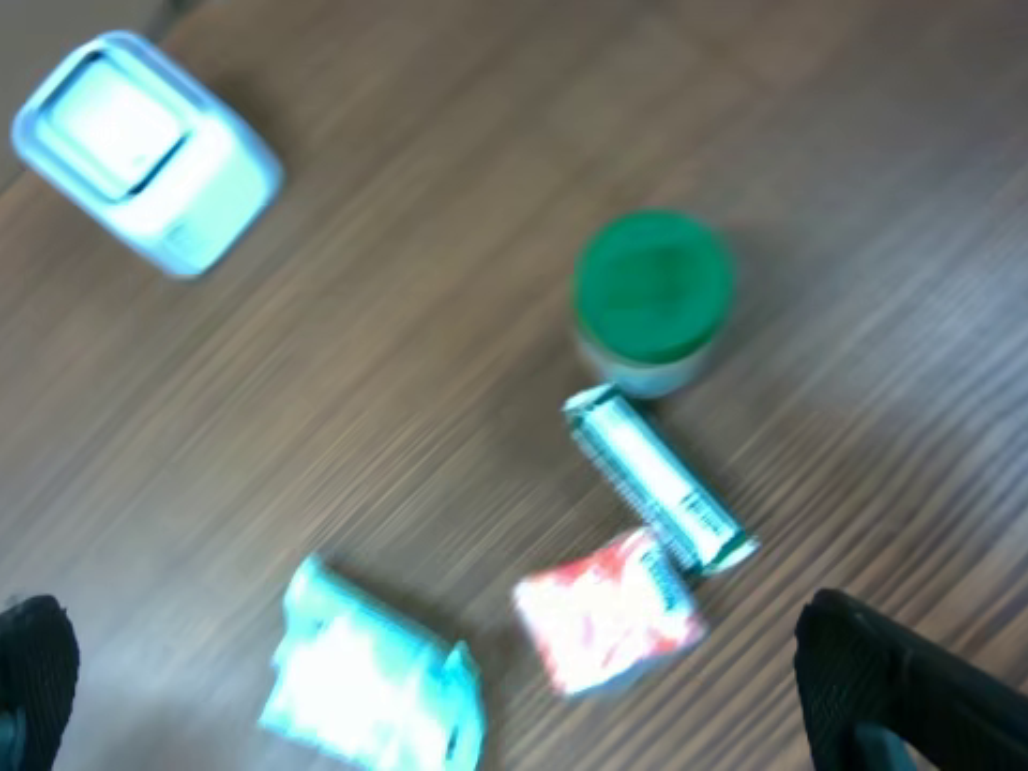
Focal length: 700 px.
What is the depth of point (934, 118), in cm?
36.9
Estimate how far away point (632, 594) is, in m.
0.315
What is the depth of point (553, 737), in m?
0.334
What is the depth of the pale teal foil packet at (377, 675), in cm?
33.9
